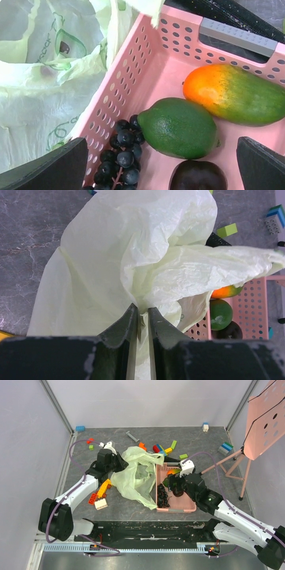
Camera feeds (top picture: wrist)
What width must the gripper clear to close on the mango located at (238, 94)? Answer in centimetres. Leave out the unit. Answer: 5.8
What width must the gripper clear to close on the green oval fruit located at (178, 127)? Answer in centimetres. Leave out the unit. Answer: 7.0
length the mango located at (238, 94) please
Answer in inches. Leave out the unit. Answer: 4.4
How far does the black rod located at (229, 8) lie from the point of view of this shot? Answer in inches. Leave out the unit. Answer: 12.7
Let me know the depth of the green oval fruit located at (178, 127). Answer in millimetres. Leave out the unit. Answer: 257
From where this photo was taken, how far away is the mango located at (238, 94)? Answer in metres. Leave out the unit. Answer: 0.272
